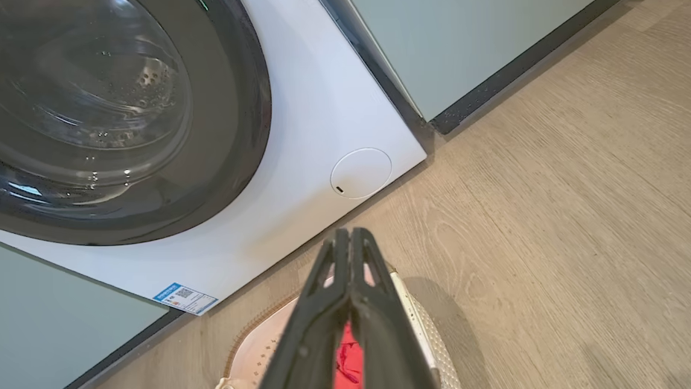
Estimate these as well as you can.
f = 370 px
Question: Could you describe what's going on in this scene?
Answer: A white front-loading machine with a dark round door sits between pale green cabinet panels on a wood-look floor. Below it, a dark gripper reaches over a beige basket with something red inside.

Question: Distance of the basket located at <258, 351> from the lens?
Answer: 0.55 metres

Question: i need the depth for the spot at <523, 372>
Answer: 0.45 metres

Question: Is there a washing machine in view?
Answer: Yes, there is.

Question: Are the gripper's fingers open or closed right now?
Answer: The gripper looks closed, with its fingertips together.

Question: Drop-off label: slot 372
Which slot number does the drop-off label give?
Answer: The label gives slot 372.

